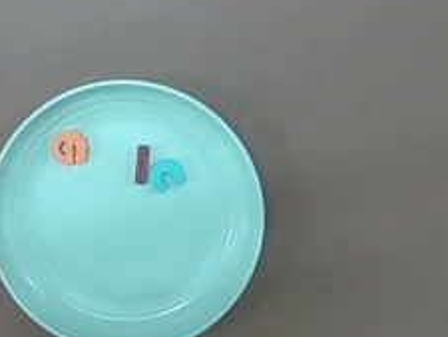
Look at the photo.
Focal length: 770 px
- the blue plate seen at <122, 264>, width
1. 56.5cm
2. 19.5cm
3. 33.2cm
4. 11.5cm
- 2
- What is the distance between the camera and the blue plate seen at <122, 264>?
1. 105.8cm
2. 16.3cm
3. 30.4cm
4. 56.7cm
- 4
